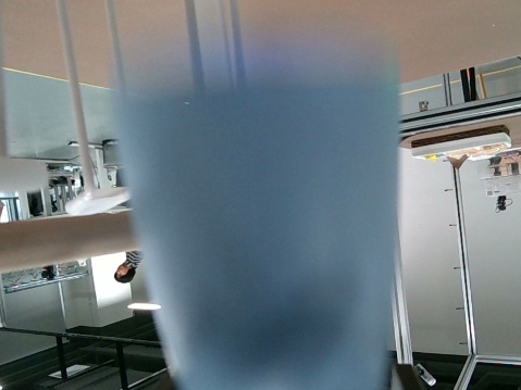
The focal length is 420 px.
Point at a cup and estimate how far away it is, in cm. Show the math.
Location: (264, 259)
Endpoints: (146, 272), (393, 272)
Size in the image = 393 − 146 = 247 px
True size ≈ 6.9 cm
Distance = focal length × true size ÷ size in the image = 420 × 6.9 ÷ 247 = 11.7 cm
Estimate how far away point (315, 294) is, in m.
0.113
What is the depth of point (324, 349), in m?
0.119
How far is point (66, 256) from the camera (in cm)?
12.4
